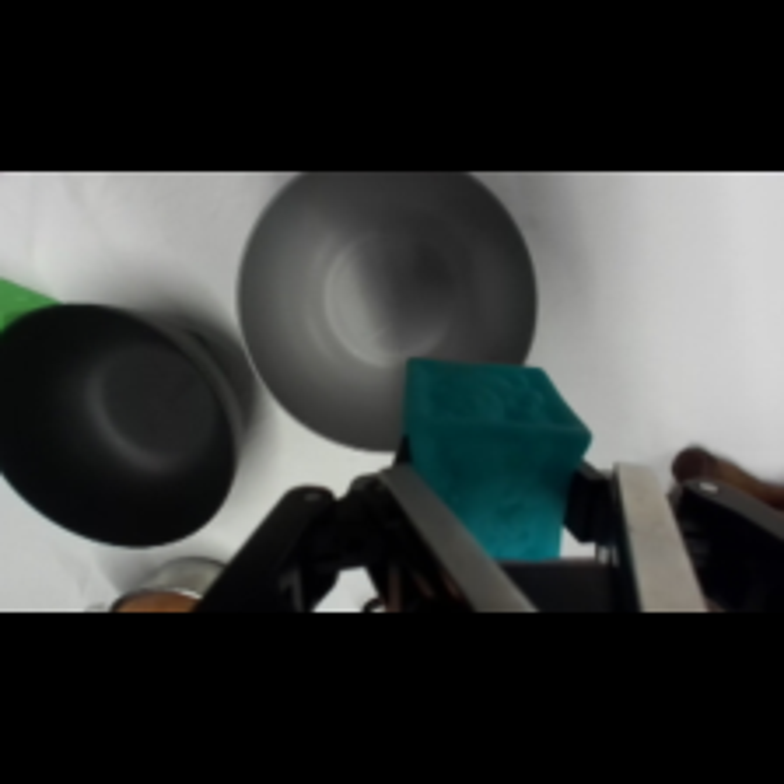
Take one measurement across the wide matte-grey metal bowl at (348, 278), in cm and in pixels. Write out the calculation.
Actual size ≈ 17.8 cm
Opposite edges: (239, 311), (533, 311)
Apparent size = 533 − 239 = 294 px
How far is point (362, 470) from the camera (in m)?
0.348
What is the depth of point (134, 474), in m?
0.348
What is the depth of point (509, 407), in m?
0.133
